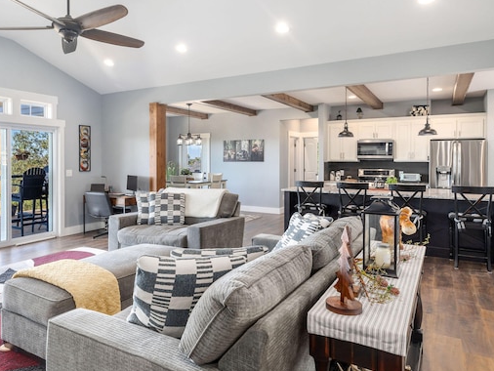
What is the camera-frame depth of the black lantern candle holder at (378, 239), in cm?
178.3
